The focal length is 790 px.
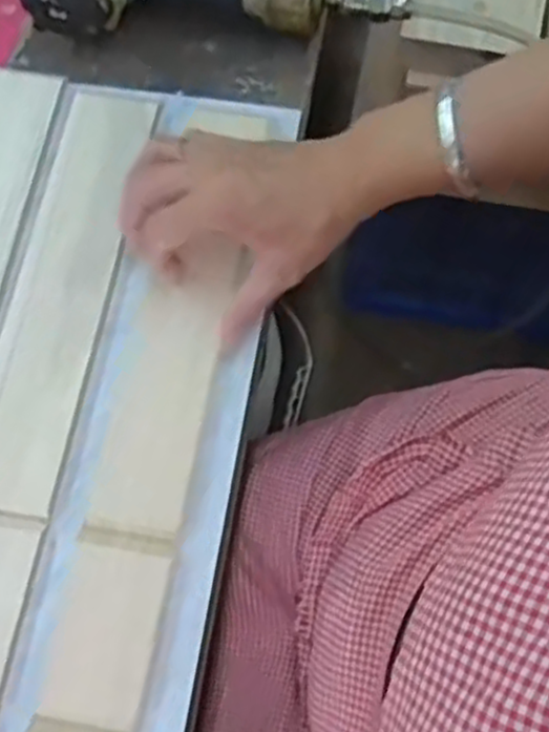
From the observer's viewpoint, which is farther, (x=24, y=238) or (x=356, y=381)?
(x=356, y=381)

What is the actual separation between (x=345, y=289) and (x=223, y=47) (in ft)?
1.971

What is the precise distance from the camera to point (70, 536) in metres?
0.450

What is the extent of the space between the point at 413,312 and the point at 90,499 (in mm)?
758

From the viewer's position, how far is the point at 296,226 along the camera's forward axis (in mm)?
431

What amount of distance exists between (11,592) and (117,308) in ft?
0.564

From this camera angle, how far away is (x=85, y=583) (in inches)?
17.39

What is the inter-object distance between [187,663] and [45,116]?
0.353 meters

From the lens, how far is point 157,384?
0.470 meters

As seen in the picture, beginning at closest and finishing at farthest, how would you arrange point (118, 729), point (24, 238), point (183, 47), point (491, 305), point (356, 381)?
1. point (118, 729)
2. point (24, 238)
3. point (183, 47)
4. point (491, 305)
5. point (356, 381)

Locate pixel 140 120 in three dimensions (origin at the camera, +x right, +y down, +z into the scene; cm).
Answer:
(-8.7, -16.1, 51.8)

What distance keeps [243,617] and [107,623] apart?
6.10 inches

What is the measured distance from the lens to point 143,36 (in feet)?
1.827

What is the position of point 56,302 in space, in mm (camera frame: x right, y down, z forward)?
(-133, -39, 489)

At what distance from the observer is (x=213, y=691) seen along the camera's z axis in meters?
0.572

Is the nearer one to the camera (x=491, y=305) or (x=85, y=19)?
(x=85, y=19)

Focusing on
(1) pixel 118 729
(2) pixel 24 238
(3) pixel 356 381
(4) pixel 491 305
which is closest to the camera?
(1) pixel 118 729

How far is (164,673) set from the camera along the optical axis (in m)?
0.431

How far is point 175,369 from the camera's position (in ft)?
1.543

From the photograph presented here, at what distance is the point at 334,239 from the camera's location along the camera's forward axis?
43.6 cm

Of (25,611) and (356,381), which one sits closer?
(25,611)

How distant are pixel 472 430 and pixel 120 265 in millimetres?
236

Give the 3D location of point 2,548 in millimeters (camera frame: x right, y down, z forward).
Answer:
(-151, 102, 450)
